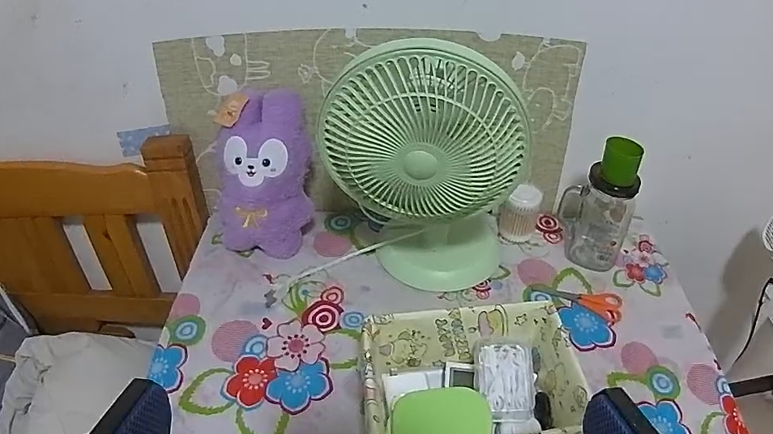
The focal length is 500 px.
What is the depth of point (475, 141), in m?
0.451
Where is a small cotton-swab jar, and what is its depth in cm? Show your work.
Pixel: (521, 213)
Endpoints: (511, 242), (527, 184)
Apparent span = sqrt((527 - 511)^2 + (242 - 184)^2) = 60 px
True span ≈ 8.9 cm
Depth = focal length * true span / apparent span = 500 * 8.9 / 60 = 74.2 cm
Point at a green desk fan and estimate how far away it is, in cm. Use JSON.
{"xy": [424, 160], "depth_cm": 47.1}
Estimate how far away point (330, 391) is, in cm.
52.3
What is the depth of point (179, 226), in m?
0.749
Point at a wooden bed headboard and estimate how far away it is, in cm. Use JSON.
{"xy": [43, 227], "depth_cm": 76.4}
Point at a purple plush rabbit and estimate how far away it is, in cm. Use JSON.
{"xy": [262, 178], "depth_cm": 63.5}
